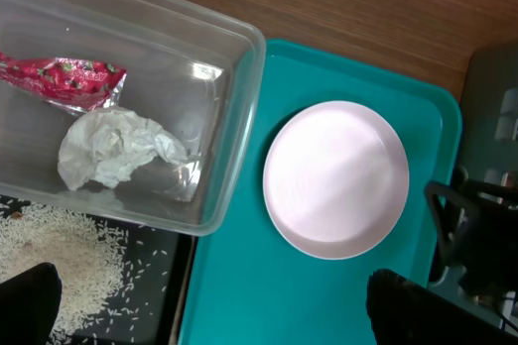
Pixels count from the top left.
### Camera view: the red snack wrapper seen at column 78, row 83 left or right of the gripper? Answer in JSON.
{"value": "left"}

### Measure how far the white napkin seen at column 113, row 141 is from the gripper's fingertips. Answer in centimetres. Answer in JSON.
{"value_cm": 25.7}

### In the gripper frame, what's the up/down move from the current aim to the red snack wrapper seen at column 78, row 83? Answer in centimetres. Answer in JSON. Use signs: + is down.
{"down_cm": -0.5}

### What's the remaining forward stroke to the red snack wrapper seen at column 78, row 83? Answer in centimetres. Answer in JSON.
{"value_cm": 25.9}

